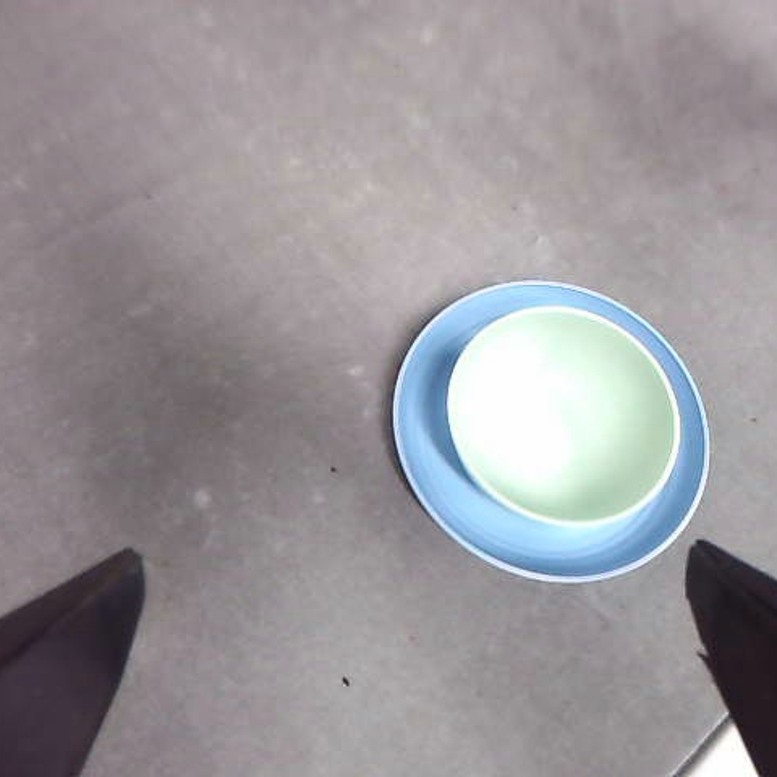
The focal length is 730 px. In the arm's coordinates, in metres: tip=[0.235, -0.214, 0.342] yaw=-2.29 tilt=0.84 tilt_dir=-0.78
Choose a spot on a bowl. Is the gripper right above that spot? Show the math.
Bowl: pixel (562, 415)
Spot straight below the gripper: (384, 710)
Gap right in the picture ≈ 0.115 m
Gap up in the picture ≈ 0.178 m
Picture right, in the arm's axes = (cos(yaw), sin(yaw)) = (cos(-2.29), sin(-2.29)) = (-0.659, -0.752)
Picture up, in the arm's axes = (-sin(yaw), cos(yaw)) = (0.752, -0.659)
Move = gap right · picture right + gap up · picture up = 0.115 · (-0.659, -0.752) + 0.178 · (0.752, -0.659) = (0.058, -0.204) m
Target = tip + move = (0.235, -0.214) + (0.058, -0.204) = (0.293, -0.418) m
Length of the move = √(0.058² + (-0.204)²) = 0.212 m
Lined up (within 0.02 m)? 0.212 ≥ 0.02, so no
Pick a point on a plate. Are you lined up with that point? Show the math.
Plate: pixel (431, 470)
Spot straight below the gripper: (384, 710)
Gap right in the picture ≈ 0.027 m
Gap up in the picture ≈ 0.135 m
Picture right, in the arm's axes = (cos(yaw), sin(yaw)) = (cos(-2.29), sin(-2.29)) = (-0.659, -0.752)
Picture up, in the arm's axes = (-sin(yaw), cos(yaw)) = (0.752, -0.659)
Move = gap right · picture right + gap up · picture up = 0.027 · (-0.659, -0.752) + 0.135 · (0.752, -0.659) = (0.084, -0.109) m
Target = tip + move = (0.235, -0.214) + (0.084, -0.109) = (0.319, -0.323) m
Length of the move = √(0.084² + (-0.109)²) = 0.138 m
Lined up (within 0.02 m)? 0.138 ≥ 0.02, so no
